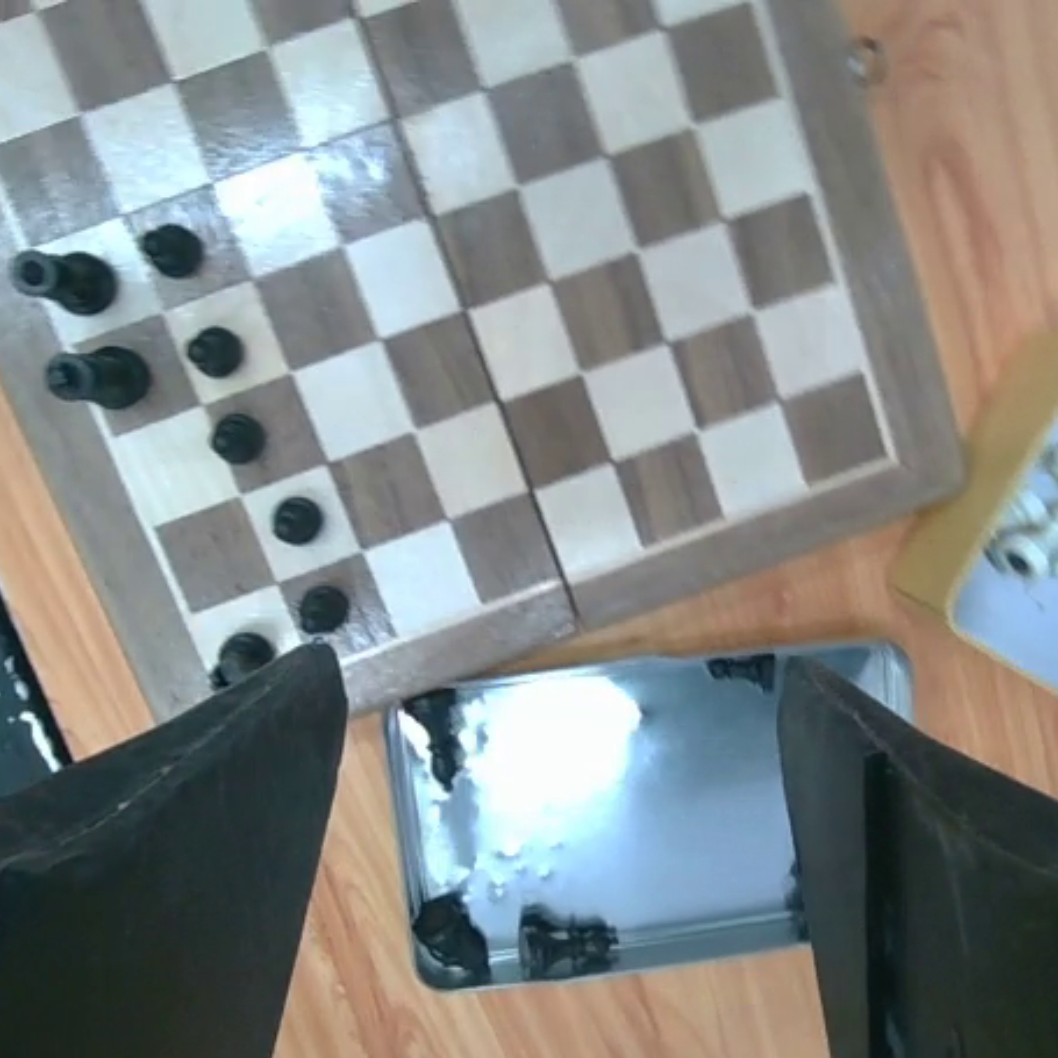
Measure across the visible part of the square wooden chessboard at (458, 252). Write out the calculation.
Real span ≈ 28.5 cm
Edge pixels: (6, 380), (870, 137)
Apparent span = √((870 - 6)² + (380 - 137)²) = 898 px
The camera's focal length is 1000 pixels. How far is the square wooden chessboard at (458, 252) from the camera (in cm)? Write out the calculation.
Distance from the camera = focal length × real span / apparent span = 1000 × 28.5 / 898 = 31.7 cm
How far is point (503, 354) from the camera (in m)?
0.321
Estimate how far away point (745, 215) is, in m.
0.322
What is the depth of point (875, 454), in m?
0.340
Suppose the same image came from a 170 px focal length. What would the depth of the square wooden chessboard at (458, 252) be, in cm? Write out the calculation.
Distance from the camera = focal length × real span / apparent span = 170 × 28.5 / 898 = 5.4 cm
